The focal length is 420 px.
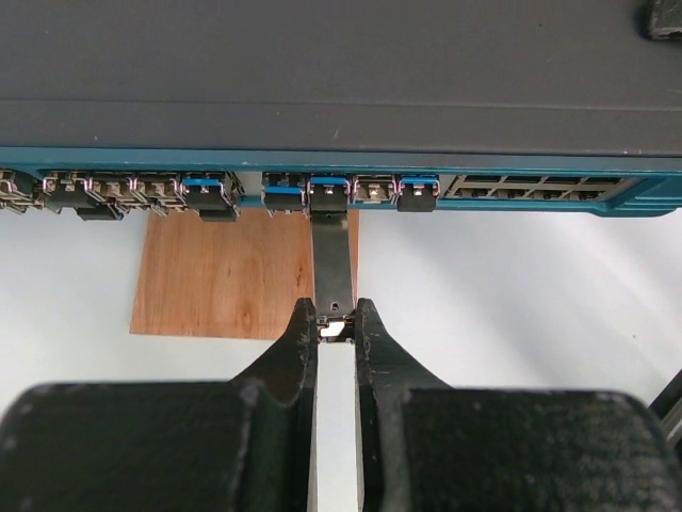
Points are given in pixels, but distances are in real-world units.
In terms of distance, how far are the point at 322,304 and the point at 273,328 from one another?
0.922 ft

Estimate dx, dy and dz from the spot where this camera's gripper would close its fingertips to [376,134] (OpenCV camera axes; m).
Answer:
(0.012, -0.055, -0.023)

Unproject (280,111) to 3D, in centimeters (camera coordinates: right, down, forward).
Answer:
(-2.0, -4.5, 12.7)

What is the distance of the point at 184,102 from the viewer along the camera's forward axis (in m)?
0.127

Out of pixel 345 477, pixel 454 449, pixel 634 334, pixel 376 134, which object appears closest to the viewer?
pixel 454 449

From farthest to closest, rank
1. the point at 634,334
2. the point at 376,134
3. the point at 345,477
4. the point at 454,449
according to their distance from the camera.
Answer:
the point at 634,334 > the point at 345,477 > the point at 376,134 > the point at 454,449

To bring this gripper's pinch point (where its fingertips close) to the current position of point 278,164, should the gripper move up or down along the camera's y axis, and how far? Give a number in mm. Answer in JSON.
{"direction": "up", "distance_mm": 46}

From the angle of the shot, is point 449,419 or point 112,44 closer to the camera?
point 449,419

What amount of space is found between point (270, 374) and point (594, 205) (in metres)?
0.143

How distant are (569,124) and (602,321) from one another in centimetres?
37.8

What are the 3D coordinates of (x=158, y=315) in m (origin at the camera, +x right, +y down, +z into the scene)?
(-0.181, 0.054, 0.402)

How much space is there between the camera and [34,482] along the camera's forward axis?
30mm

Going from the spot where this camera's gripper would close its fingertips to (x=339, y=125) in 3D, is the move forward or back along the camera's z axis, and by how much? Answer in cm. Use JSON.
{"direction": "back", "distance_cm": 2.3}

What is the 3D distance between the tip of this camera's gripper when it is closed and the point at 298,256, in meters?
0.276

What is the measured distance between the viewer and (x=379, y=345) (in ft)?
0.330

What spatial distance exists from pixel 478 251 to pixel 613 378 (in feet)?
0.608

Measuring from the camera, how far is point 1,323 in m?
0.400

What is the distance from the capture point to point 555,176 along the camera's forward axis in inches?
5.13

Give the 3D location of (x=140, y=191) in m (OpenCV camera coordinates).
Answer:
(-0.066, -0.022, 0.133)

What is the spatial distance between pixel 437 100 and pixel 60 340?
0.427 m

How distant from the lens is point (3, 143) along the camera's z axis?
0.404 ft

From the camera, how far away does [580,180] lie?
14.1 cm

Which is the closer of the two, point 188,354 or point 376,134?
point 376,134

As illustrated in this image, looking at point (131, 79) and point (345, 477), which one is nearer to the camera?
point (131, 79)

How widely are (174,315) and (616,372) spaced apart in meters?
0.447

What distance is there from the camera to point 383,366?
86mm

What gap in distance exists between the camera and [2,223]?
1.389 feet
